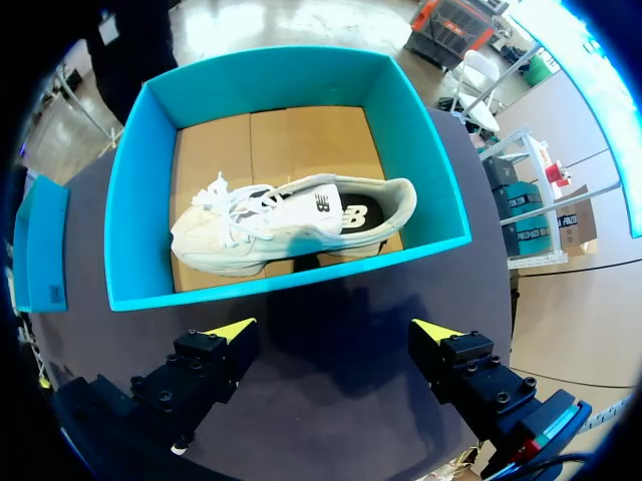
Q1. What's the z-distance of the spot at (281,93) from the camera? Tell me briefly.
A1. About 27.0 cm.

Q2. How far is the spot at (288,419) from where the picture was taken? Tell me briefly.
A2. I'd estimate 24.7 cm.

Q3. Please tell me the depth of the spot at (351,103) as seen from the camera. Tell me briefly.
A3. Around 33.1 cm.

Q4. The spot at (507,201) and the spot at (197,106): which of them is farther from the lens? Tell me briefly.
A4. It's the spot at (507,201).

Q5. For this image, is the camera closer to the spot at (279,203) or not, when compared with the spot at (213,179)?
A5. yep

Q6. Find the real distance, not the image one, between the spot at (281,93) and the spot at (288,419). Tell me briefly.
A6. They're about 52.5 cm apart.

